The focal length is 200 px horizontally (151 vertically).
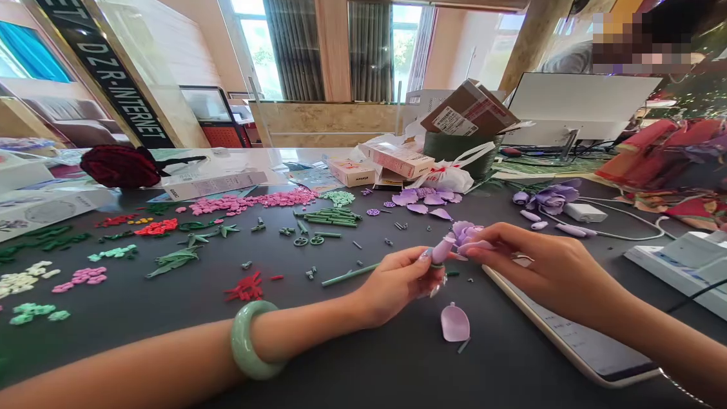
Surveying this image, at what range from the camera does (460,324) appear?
8.29 inches

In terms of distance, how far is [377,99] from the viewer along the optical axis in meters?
2.346

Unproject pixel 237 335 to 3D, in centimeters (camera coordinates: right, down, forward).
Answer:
(-9.5, 13.3, 15.9)

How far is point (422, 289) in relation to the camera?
23.4 centimetres

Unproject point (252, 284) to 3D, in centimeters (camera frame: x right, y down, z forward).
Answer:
(-14.7, 14.1, 27.7)

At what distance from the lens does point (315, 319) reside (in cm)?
18.1

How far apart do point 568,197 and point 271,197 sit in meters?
0.704

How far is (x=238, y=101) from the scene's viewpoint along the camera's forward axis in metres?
3.967

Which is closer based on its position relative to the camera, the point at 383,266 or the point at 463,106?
the point at 383,266

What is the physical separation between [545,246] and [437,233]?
0.747 ft

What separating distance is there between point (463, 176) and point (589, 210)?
0.913 feet

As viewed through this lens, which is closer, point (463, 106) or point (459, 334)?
point (459, 334)

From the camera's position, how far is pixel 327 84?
216.4cm

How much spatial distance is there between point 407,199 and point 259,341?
41.1 centimetres

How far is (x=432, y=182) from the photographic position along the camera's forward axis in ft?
1.832

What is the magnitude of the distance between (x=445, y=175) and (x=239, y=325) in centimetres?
56.2

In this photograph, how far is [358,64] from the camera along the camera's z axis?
7.020ft

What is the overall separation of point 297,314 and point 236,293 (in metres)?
0.129

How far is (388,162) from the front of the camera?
0.563 meters

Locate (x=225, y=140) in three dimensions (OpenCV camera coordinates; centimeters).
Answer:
(-230.5, -144.5, 355.7)
